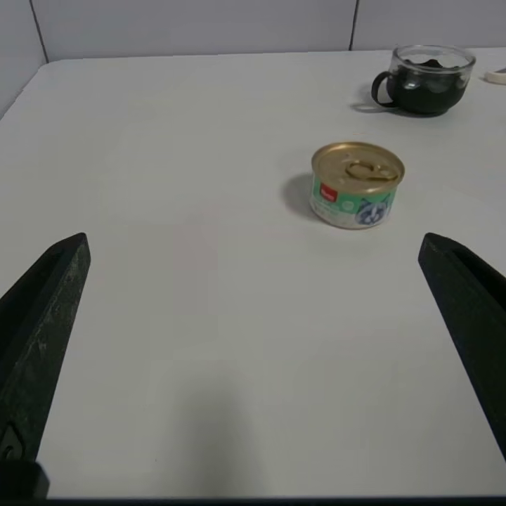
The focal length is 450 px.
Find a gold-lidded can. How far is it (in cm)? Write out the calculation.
Position in the image: (360, 171)
Endpoints: (313, 183), (396, 187)
Apparent size = sqrt((396 - 313)^2 + (187 - 183)^2) = 83 px
Actual size ≈ 5.8 cm
Distance = focal length * actual size / apparent size = 450 * 5.8 / 83 = 31.4 cm
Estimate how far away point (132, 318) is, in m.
0.291
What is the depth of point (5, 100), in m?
0.512
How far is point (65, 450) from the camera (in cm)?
23.1
